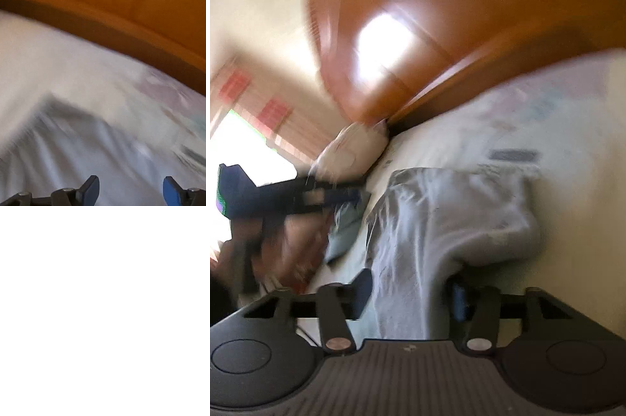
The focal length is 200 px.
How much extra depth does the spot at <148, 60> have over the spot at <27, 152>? About 8.5 inches
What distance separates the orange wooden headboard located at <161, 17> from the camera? About 14.1 inches
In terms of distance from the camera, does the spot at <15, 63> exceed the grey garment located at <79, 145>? Yep
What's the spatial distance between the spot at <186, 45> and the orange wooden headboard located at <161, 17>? About 2.9 inches
